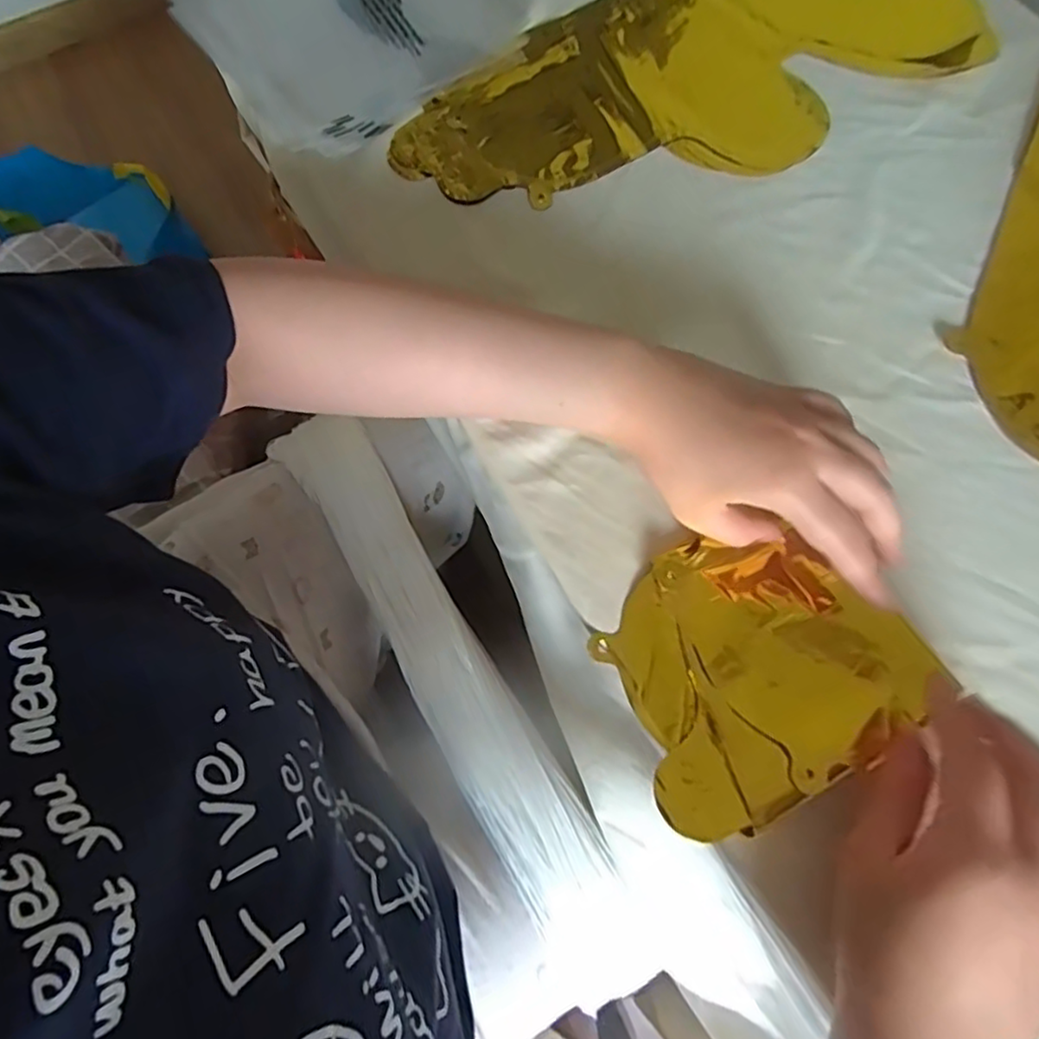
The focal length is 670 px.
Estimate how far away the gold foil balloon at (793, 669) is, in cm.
34.3
